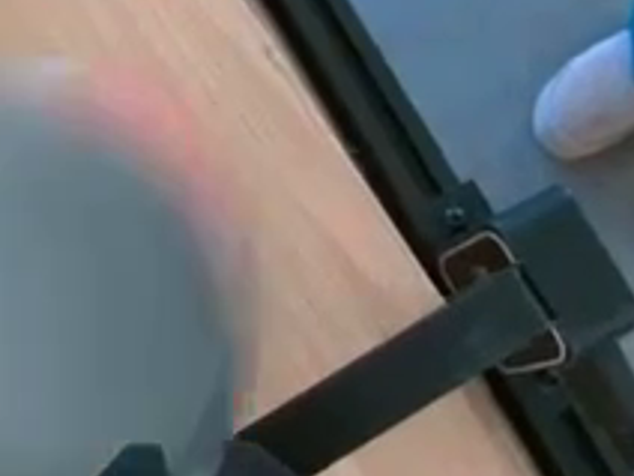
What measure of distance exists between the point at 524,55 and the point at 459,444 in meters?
0.972

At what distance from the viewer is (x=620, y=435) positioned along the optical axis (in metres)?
0.309

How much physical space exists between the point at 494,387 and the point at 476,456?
2.3 centimetres

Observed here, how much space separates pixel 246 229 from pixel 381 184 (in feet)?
0.551

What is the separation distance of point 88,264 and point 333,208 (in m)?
0.063

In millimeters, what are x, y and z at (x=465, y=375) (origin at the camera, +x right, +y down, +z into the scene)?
(21, 21, 150)

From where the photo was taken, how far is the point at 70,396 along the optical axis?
0.434 ft

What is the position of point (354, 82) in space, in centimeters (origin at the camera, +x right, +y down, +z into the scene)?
(1.0, -5.3, 34.8)

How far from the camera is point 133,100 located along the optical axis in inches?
7.30

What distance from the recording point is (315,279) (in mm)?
183

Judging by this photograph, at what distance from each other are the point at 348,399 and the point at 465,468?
0.644 ft

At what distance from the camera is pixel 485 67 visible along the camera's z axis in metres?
1.233

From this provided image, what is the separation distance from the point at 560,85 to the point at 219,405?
1.110 m

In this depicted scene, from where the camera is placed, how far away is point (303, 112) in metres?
0.190

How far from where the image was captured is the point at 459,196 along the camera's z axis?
33.9 centimetres

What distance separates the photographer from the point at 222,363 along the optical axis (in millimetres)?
135

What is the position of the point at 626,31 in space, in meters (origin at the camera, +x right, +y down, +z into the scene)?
(0.325, -0.222, 1.178)

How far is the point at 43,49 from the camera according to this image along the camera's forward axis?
0.608 ft
